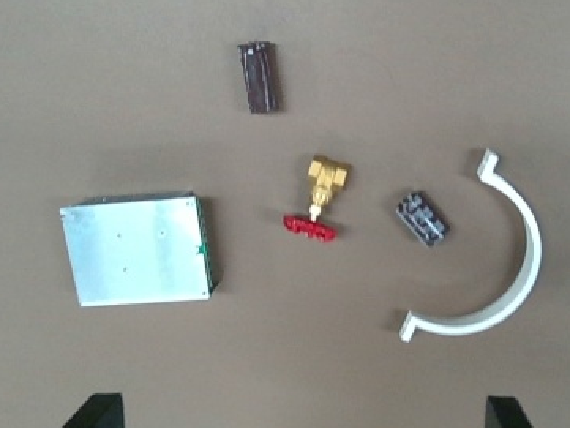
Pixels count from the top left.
In the actual world, point (x=349, y=229) is how far from the capacitor @ (x=259, y=78)? Measure in cm. No need to be exact. Digits only. 17
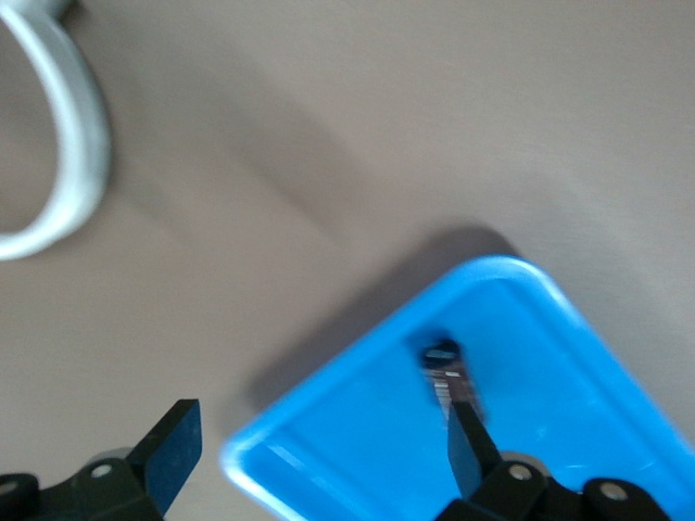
In the actual world, the capacitor @ (x=444, y=370) is how far from point (x=476, y=27)? Measure in cm. No need to be exact. Digits only. 19
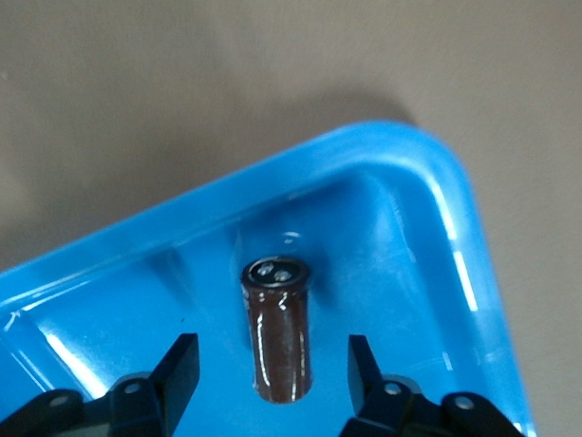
In the actual world, the brown capacitor @ (x=278, y=339) is how far from point (x=510, y=232)? Measure in cm. No need to be exact. Digits only. 11
